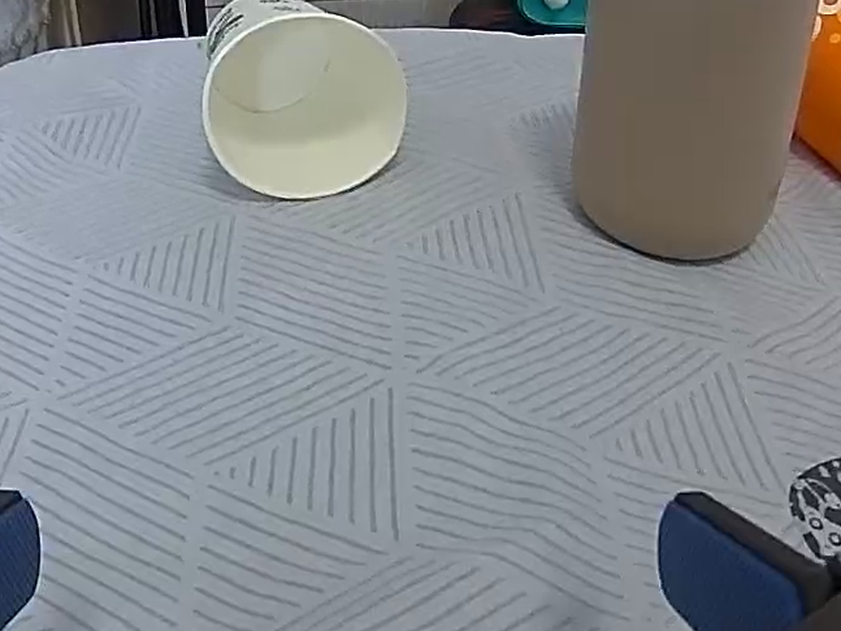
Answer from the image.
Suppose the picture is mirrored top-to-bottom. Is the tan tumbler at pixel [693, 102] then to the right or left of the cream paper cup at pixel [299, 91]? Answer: right
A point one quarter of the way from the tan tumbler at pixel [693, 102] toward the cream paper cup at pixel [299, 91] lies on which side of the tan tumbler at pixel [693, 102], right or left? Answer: left
